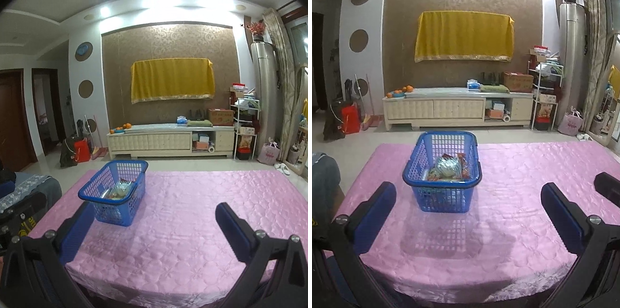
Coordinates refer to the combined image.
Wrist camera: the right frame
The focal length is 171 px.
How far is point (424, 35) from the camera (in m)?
1.66
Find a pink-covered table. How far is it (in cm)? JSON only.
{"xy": [534, 196], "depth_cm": 46.1}
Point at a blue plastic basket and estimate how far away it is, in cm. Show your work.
Location: (443, 191)
Opposite edges: (403, 170), (482, 172)
Size in pixels = sqrt((482 - 403)^2 + (172 - 170)^2) = 79 px
Physical size: about 17.7 cm
Distance from the camera = focal length * physical size / size in pixels = 171 * 17.7 / 79 = 38.3 cm
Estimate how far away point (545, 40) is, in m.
1.84
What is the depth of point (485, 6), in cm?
163.1
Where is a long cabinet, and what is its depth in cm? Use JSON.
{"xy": [456, 108], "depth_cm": 179.4}
